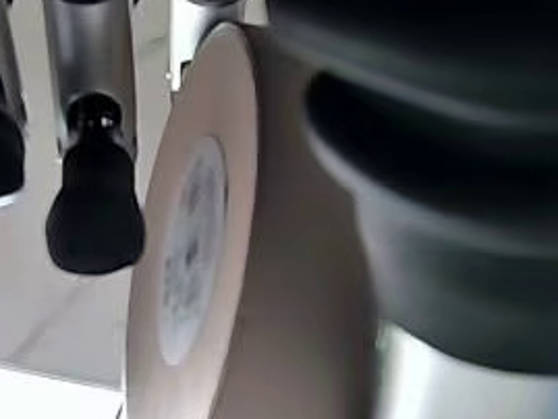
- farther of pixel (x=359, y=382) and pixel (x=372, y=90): pixel (x=359, y=382)
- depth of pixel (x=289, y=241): 0.091 metres
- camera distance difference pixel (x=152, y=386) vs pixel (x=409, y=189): 0.052 metres
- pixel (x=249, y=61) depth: 0.098 metres
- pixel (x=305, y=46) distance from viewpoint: 0.069 metres
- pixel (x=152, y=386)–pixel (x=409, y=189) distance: 0.072 metres
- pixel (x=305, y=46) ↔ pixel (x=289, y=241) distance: 0.031 metres
